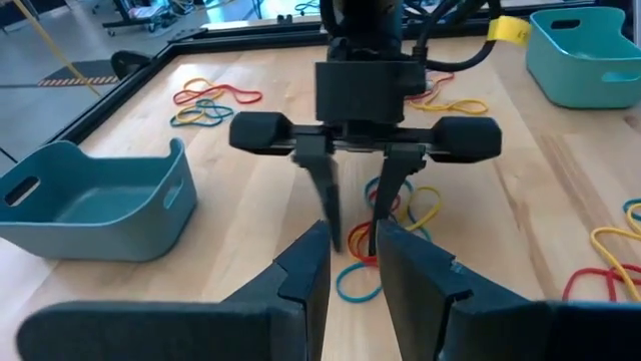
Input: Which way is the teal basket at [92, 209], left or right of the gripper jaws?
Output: left
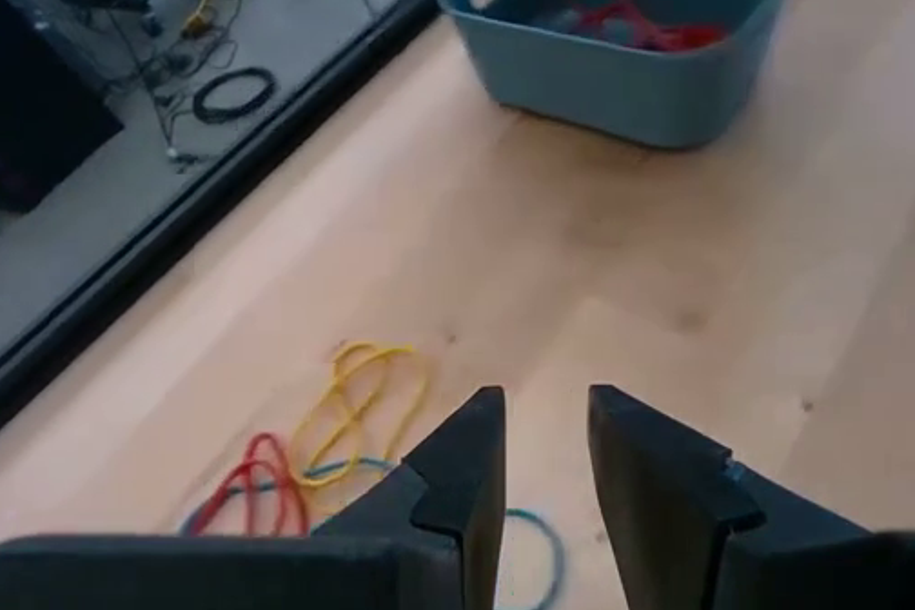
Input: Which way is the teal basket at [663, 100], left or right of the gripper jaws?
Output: right
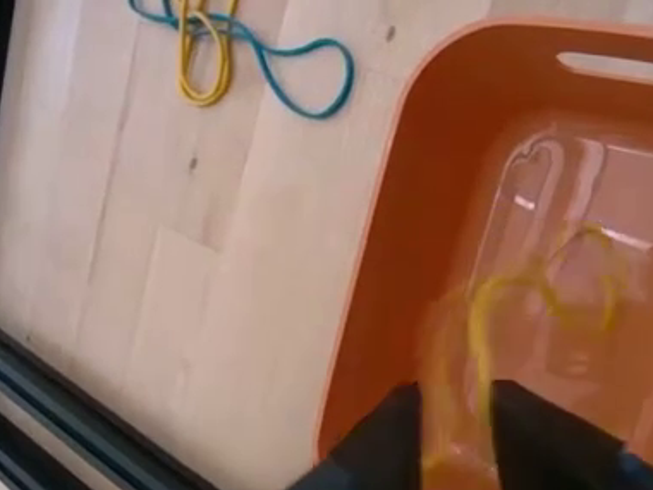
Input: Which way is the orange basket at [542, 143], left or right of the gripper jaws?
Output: right
